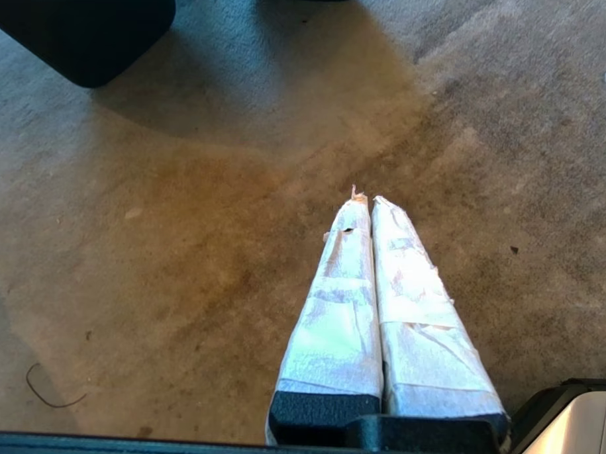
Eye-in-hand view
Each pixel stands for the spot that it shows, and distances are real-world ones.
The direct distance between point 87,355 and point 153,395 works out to 12.4 cm.
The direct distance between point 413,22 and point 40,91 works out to 72.1 cm.
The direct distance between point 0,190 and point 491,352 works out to 85.5 cm.
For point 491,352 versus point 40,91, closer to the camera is point 491,352.
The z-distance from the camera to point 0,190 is 76.8 cm.
